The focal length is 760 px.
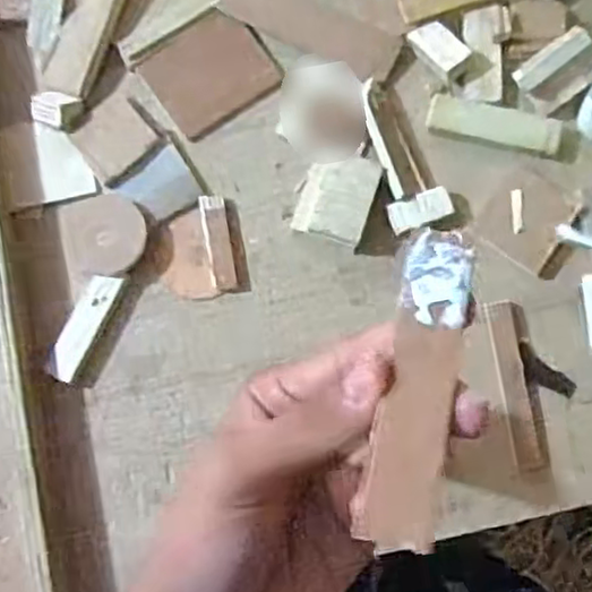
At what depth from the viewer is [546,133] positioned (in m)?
0.70

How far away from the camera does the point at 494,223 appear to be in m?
0.70

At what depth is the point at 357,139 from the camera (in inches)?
28.53

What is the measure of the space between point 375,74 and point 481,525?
1.407 ft

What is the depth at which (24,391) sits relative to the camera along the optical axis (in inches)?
26.02

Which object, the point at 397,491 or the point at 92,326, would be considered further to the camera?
the point at 92,326

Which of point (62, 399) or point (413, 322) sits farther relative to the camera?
point (62, 399)

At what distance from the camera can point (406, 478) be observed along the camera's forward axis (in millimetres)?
218

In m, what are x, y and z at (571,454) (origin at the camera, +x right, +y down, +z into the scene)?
(0.244, 0.141, 0.662)

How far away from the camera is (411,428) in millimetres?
224

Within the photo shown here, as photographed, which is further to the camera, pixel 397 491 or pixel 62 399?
pixel 62 399

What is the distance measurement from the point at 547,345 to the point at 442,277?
480 millimetres

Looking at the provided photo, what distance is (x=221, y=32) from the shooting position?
75.3cm

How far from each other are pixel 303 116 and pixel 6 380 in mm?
364

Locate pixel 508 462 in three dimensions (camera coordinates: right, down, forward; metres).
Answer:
(0.187, 0.146, 0.657)

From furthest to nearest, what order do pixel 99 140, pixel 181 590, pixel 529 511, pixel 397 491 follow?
1. pixel 99 140
2. pixel 529 511
3. pixel 181 590
4. pixel 397 491

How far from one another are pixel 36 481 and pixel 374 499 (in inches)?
19.87

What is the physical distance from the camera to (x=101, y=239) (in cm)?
70.1

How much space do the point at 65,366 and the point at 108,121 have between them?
23.3 centimetres

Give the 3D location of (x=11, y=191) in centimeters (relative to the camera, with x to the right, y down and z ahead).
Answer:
(-25.9, -9.5, 71.2)

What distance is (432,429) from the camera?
0.730 ft

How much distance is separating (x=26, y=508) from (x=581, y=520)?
47.3 centimetres

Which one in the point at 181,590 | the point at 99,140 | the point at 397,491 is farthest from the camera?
the point at 99,140
